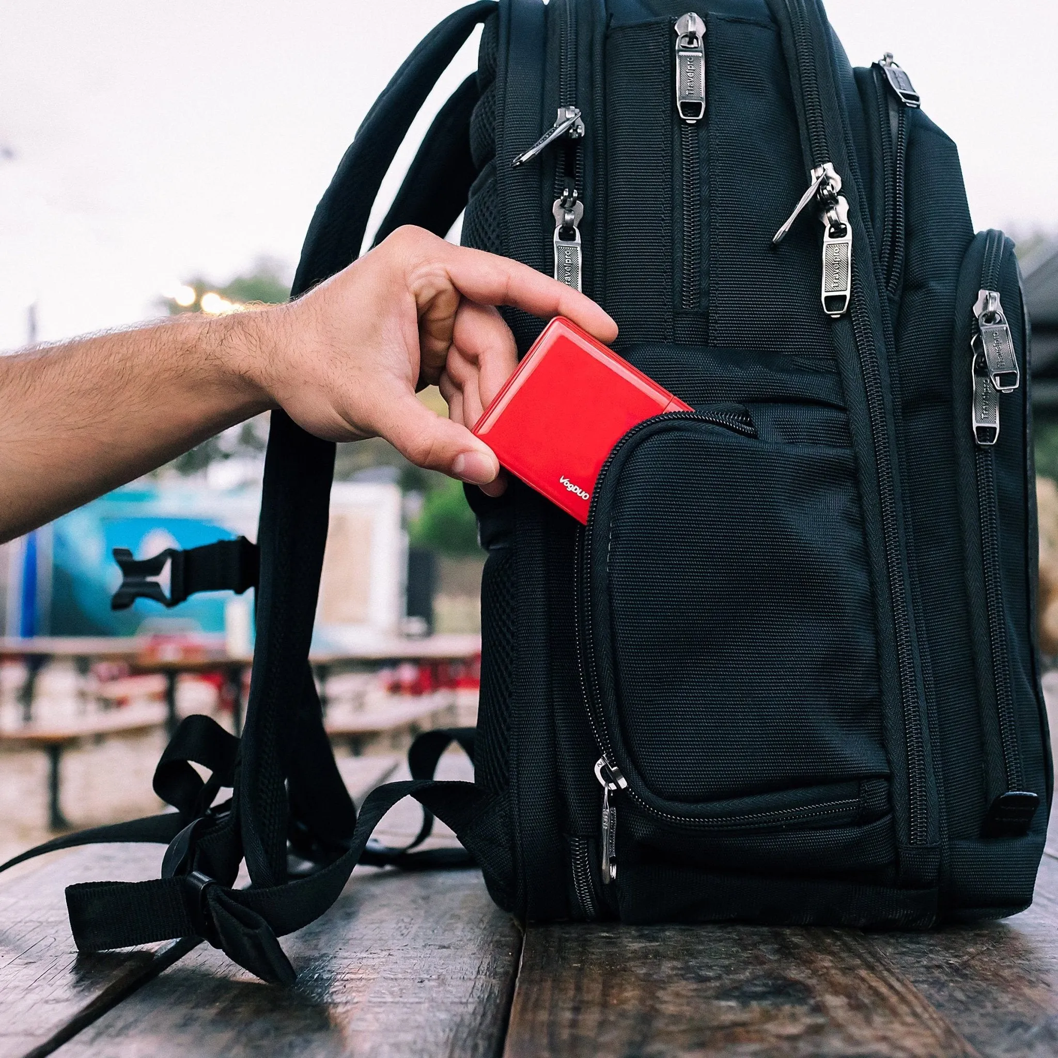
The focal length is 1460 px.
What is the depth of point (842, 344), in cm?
61.6
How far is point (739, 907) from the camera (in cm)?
58.7
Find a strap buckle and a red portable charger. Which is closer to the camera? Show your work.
Strap buckle: at (186, 571), depth ≈ 71.0 cm
Red portable charger: at (568, 414), depth ≈ 59.7 cm
Comparison: 59.7 < 71.0
Answer: red portable charger
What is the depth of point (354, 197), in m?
0.70
